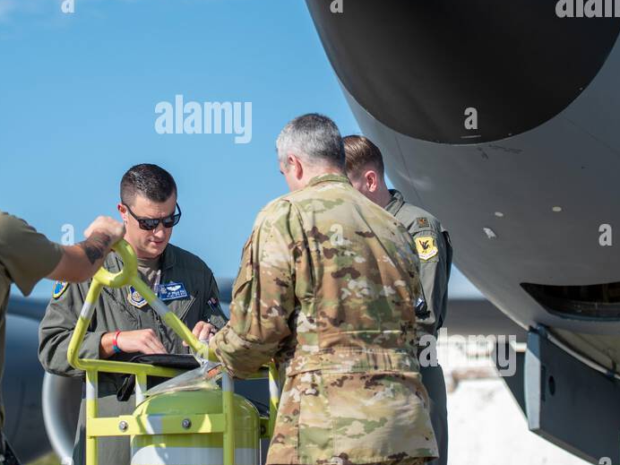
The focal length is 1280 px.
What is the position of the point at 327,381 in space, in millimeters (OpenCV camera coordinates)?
(45, 394, 3430)

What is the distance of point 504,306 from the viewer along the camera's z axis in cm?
616

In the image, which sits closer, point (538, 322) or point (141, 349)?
point (141, 349)

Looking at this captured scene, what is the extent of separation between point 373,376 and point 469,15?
1518mm

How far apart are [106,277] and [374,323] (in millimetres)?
777

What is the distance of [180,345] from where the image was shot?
15.9ft

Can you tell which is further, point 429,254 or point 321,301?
point 429,254

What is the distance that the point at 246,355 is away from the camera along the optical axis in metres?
3.51

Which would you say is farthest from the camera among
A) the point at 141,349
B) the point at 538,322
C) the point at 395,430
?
the point at 538,322

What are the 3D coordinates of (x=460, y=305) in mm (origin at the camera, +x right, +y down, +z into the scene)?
(1380, 662, 11947)

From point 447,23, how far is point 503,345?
98.9 inches

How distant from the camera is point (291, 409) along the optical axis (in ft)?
11.4

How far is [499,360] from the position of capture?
6.47 metres

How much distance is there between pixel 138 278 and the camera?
371 cm

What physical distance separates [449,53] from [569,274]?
1.39 m

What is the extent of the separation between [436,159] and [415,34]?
0.76 meters

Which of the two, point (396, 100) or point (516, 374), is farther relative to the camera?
point (516, 374)

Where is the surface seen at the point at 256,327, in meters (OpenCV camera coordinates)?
(-0.14, 0.26, 3.48)

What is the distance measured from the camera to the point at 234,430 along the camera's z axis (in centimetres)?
363

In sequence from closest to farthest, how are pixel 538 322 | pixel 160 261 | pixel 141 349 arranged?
pixel 141 349 → pixel 160 261 → pixel 538 322

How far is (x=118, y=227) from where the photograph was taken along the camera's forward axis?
359 cm

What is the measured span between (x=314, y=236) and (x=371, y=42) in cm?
134

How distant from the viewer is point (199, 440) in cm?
363
